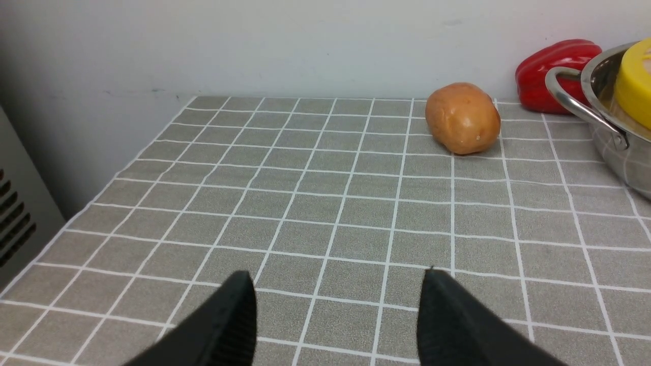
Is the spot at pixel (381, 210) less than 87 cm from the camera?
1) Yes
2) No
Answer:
1
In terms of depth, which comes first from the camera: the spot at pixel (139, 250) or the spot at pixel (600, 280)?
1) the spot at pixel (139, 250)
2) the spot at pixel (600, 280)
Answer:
2
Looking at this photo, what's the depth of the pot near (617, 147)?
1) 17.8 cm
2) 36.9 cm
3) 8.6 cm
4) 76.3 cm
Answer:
2
